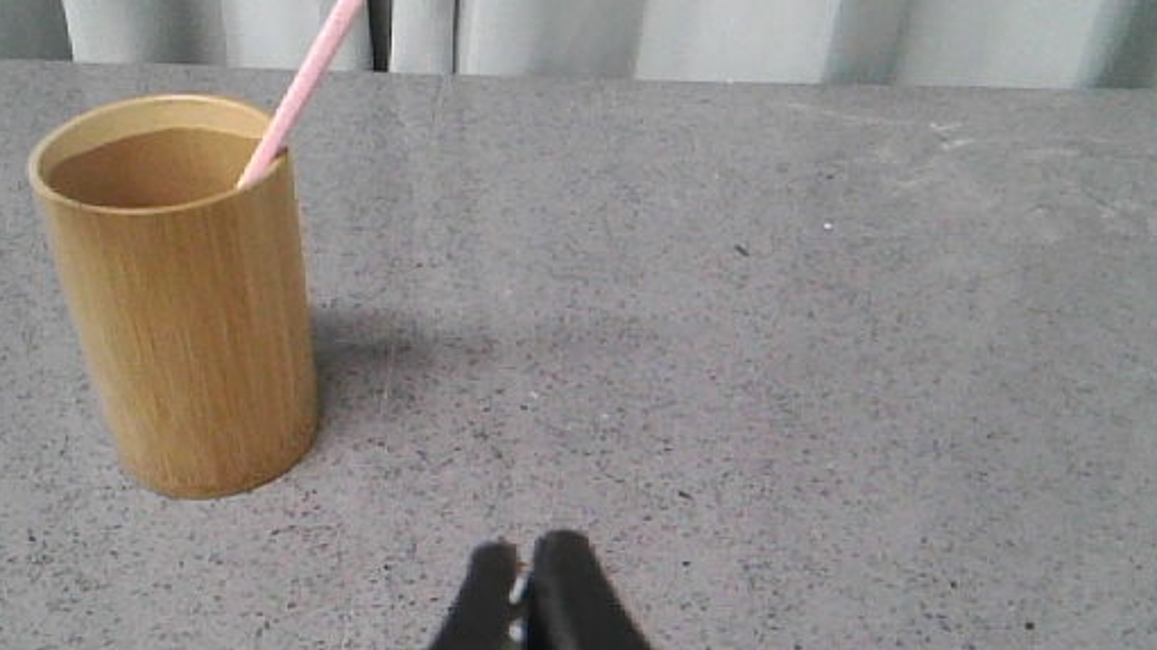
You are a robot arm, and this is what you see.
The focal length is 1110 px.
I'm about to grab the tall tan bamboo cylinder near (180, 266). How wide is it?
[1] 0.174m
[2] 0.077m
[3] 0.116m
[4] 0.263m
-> [2]
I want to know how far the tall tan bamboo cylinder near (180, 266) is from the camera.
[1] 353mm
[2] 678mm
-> [1]
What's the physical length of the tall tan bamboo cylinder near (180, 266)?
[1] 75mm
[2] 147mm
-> [2]
